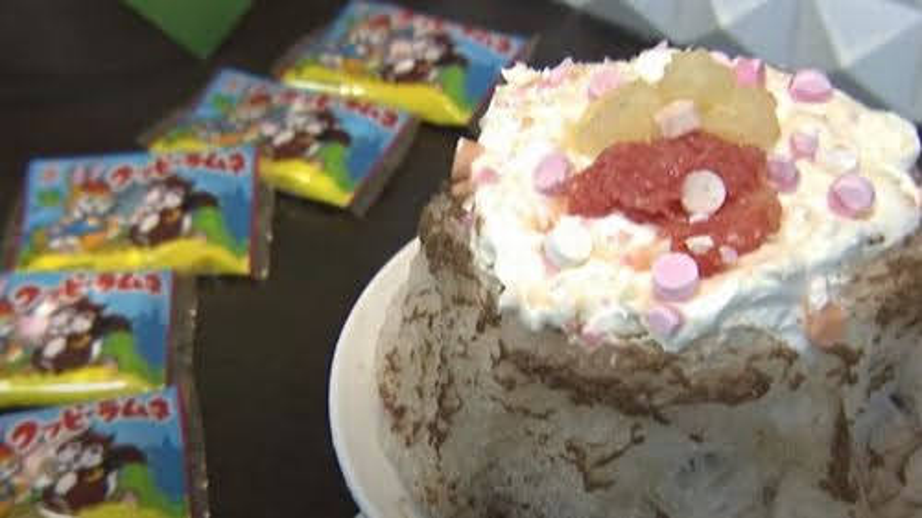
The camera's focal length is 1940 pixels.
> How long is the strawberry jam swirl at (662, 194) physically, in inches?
1.8 inches
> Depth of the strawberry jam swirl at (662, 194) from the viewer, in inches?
16.1 inches
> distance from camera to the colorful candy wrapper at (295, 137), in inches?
23.7 inches
